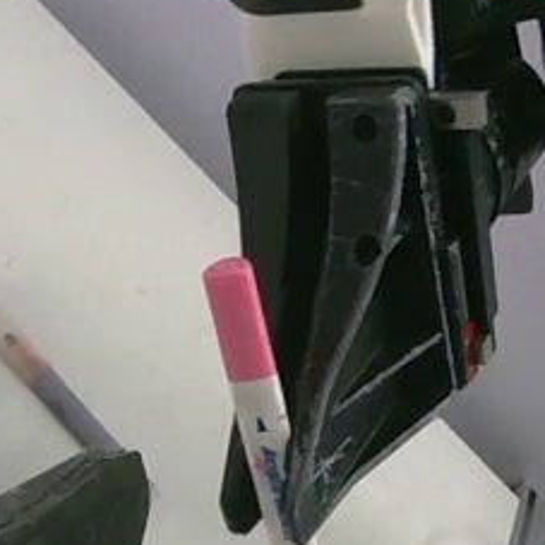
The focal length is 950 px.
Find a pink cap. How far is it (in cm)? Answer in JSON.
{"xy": [231, 277], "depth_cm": 22.9}
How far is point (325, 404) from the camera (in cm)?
25.3
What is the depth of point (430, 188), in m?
0.27
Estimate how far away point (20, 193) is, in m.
0.54
